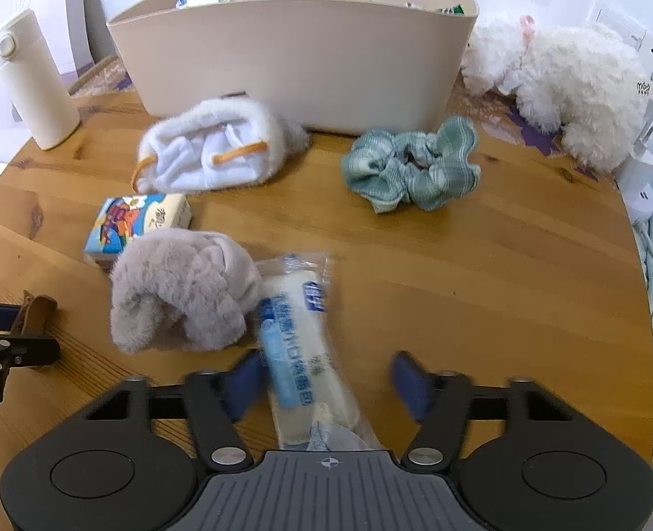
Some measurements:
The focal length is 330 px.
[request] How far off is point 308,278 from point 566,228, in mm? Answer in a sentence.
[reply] The Euclidean distance from point 566,228 to point 308,278 measures 205 mm.
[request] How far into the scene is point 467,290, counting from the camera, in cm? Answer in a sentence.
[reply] The camera is separated from point 467,290 by 18.4 cm.
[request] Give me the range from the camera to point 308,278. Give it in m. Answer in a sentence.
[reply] The camera is separated from point 308,278 by 0.169 m.
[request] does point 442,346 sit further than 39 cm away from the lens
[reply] no
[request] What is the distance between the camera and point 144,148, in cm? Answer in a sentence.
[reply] Point 144,148 lies at roughly 19.7 cm from the camera.
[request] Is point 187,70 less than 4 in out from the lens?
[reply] no
